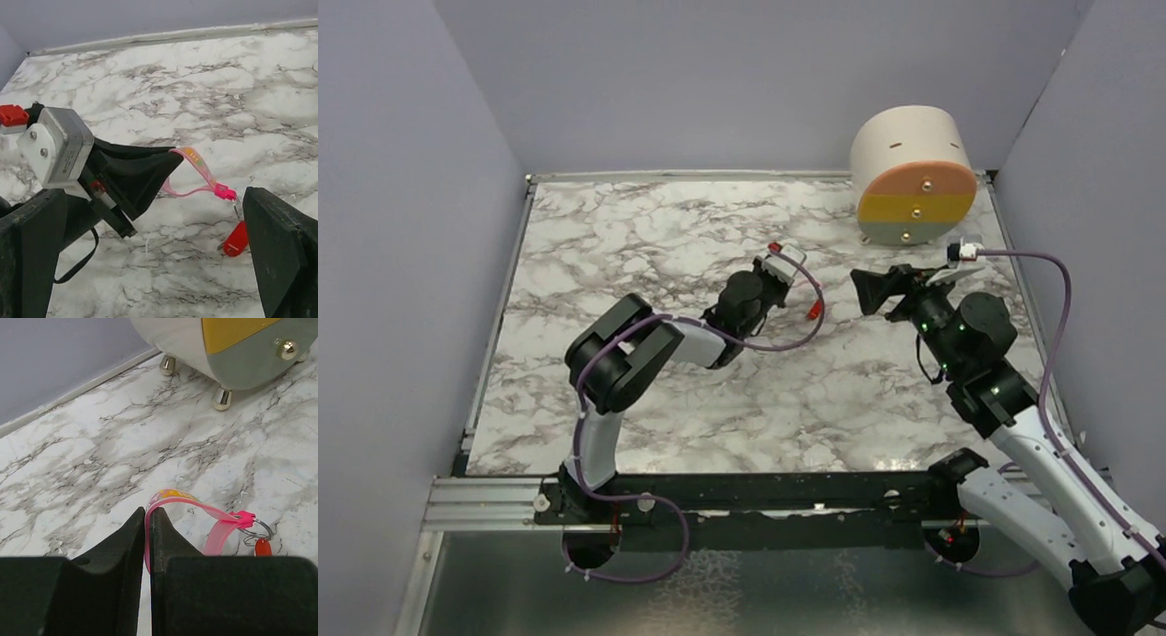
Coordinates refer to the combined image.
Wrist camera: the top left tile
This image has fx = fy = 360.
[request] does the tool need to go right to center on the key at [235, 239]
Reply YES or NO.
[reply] YES
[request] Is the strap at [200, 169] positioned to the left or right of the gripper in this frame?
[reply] right
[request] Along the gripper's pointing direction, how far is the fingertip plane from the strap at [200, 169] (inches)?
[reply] 6 in
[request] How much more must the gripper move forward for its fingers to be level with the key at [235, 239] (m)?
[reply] 0.10 m
